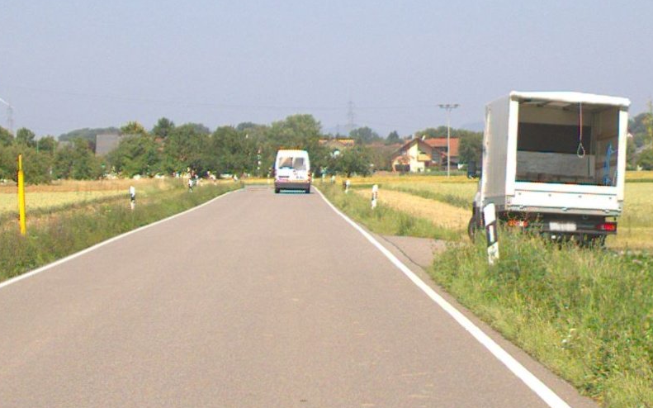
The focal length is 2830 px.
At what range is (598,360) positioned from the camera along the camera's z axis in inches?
785

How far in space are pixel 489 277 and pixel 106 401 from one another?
15.0 meters

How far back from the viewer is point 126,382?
1879 centimetres

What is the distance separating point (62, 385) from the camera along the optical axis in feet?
62.3

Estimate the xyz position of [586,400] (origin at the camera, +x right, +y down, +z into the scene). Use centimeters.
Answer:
(161, 121, 1753)

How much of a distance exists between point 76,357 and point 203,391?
3942mm

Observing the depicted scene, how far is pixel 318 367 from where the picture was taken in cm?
2011

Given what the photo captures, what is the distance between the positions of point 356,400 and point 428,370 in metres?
2.48

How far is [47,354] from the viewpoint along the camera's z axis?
2191cm

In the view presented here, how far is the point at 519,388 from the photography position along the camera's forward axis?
18595 millimetres

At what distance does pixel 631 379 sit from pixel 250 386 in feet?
8.20

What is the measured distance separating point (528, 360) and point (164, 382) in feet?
11.7

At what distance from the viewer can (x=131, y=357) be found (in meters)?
21.4

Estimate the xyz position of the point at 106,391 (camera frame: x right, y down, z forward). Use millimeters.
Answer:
(-1405, 1190, 18085)

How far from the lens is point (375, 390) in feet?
59.4

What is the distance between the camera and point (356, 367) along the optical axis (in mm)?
20126

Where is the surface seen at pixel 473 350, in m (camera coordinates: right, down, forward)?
(1.16, 1.14, 22.27)
